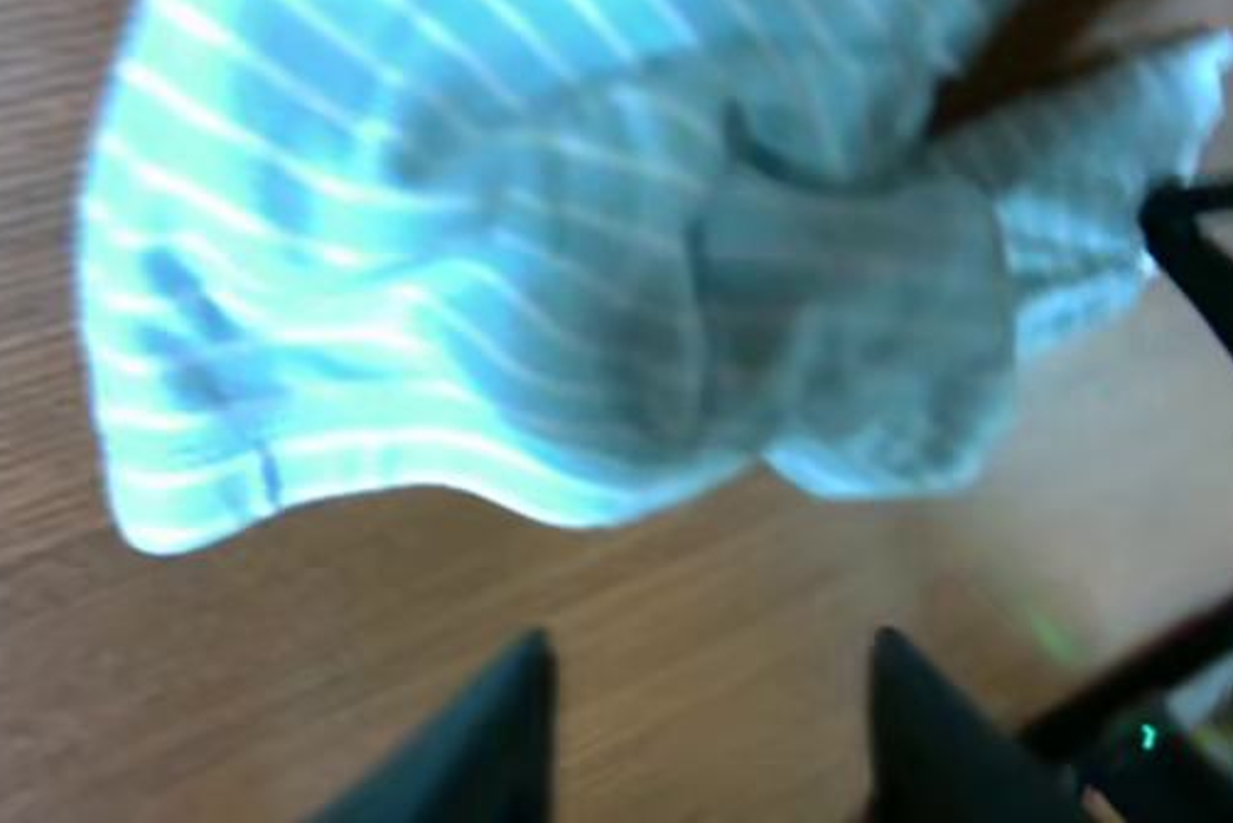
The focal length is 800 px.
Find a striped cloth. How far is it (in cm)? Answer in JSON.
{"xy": [539, 244], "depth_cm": 13.8}
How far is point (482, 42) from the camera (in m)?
0.12
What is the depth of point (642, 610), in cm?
23.0
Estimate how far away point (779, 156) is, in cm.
16.1
